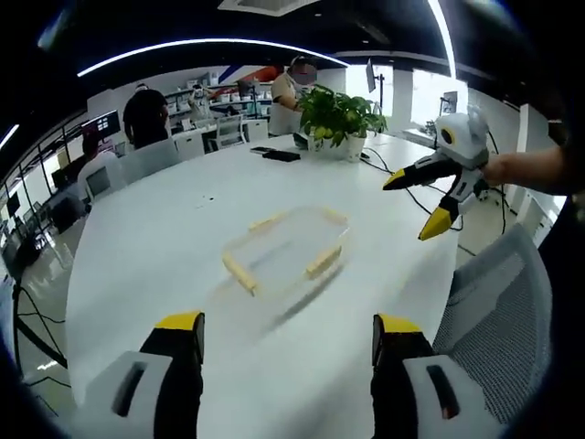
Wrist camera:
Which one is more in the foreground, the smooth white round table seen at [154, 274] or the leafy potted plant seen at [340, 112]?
The smooth white round table.
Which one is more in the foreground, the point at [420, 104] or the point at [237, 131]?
The point at [237, 131].
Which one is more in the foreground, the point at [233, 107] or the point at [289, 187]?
The point at [289, 187].
